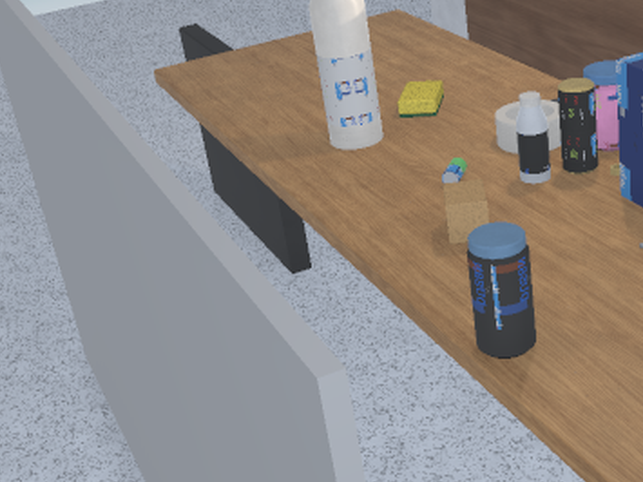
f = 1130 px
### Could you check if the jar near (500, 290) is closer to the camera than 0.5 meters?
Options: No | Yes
No

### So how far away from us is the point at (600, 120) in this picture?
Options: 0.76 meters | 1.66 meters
1.66 meters

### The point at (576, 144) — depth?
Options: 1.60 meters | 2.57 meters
1.60 meters

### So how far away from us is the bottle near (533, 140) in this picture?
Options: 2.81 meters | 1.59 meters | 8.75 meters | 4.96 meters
1.59 meters

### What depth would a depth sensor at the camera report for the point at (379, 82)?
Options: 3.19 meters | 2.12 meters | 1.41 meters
2.12 meters

